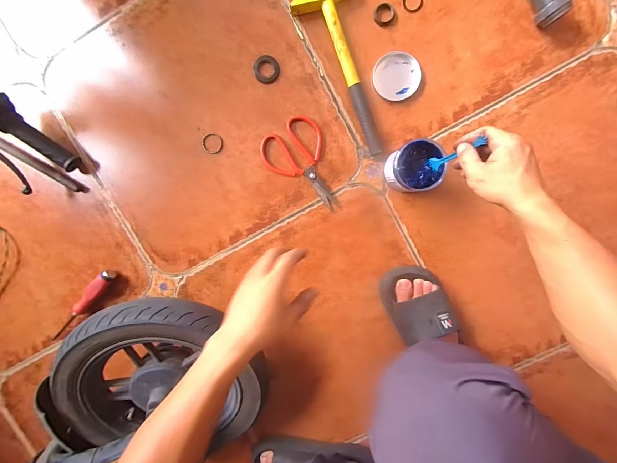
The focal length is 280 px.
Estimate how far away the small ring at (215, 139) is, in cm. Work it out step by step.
Edges: (200, 143), (224, 143)
Actual size across the line of sight: about 4.6 cm
Size in pixels = 224 - 200 = 24 px
Depth = focal length * actual size / size in pixels = 280 * 4.6 / 24 = 53.7 cm
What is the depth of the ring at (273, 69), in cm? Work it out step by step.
Edges: (266, 54), (266, 84)
Actual size across the line of sight: about 5.6 cm
Size in pixels = 84 - 54 = 30 px
Depth = focal length * actual size / size in pixels = 280 * 5.6 / 30 = 52.3 cm
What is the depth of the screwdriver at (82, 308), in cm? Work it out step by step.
Edges: (116, 272), (51, 340)
Actual size across the line of sight: about 20.7 cm
Size in pixels = sqrt((116 - 51)^2 + (340 - 272)^2) = 94 px
Depth = focal length * actual size / size in pixels = 280 * 20.7 / 94 = 61.7 cm
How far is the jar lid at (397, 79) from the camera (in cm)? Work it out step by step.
Edges: (396, 51), (396, 102)
Actual size across the line of sight: about 9.5 cm
Size in pixels = 102 - 51 = 51 px
Depth = focal length * actual size / size in pixels = 280 * 9.5 / 51 = 52.2 cm
